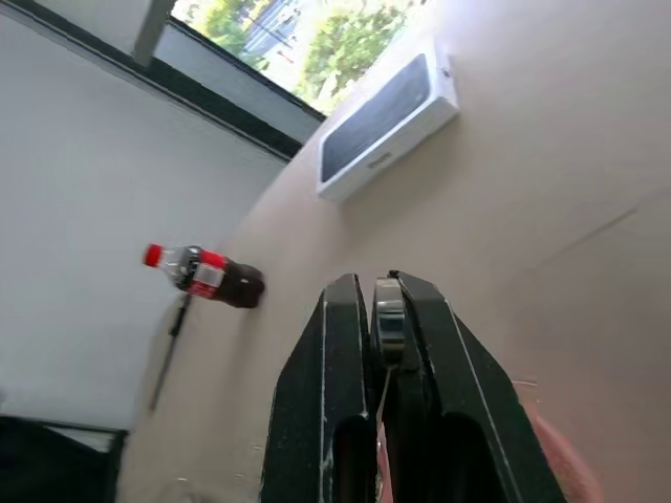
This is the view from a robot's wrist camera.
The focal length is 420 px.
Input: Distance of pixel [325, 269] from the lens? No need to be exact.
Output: 0.42m, roughly.
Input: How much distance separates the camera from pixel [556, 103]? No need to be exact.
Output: Around 0.26m.
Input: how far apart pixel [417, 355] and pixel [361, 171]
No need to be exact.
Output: I get 0.34m.
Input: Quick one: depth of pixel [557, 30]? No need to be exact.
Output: It's about 0.28m away.
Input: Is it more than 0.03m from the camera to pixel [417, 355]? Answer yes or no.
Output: Yes
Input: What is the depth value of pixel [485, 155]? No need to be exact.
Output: Approximately 0.30m.
